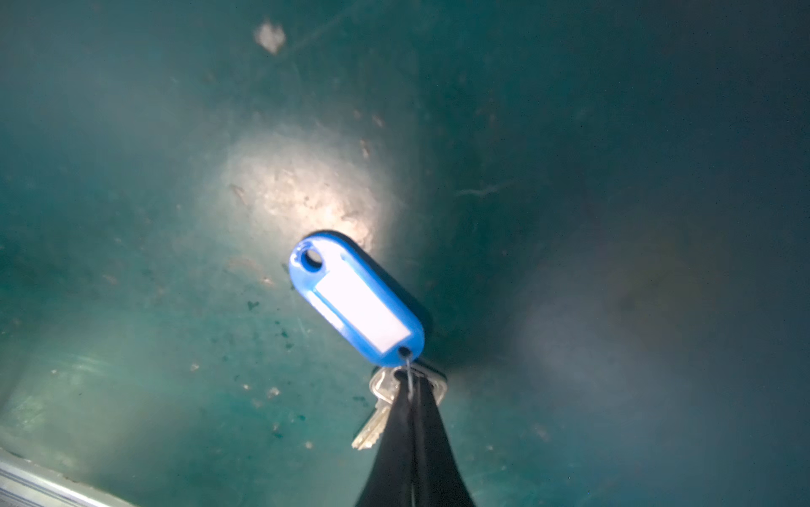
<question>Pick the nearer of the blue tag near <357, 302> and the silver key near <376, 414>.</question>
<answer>the blue tag</answer>
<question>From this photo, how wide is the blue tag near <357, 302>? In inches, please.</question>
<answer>0.9 inches</answer>
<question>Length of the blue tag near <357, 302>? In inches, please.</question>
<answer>1.9 inches</answer>
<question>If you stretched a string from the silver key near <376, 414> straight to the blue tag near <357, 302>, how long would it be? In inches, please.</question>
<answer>2.0 inches</answer>
